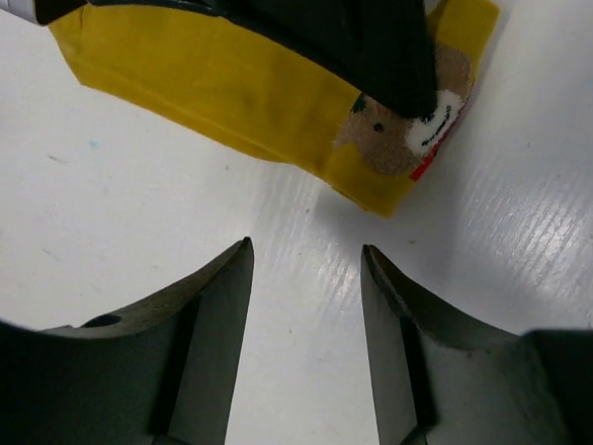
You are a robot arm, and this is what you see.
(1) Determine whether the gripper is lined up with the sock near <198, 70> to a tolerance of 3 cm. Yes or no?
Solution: no
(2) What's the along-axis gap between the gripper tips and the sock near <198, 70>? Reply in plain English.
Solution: The sock near <198, 70>: 8.4 cm.
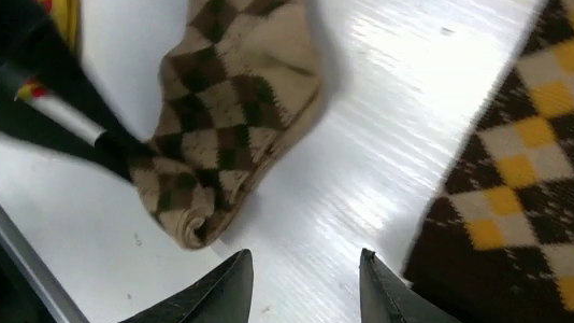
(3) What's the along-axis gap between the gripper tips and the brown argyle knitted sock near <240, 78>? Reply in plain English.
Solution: The brown argyle knitted sock near <240, 78>: 11.0 cm.
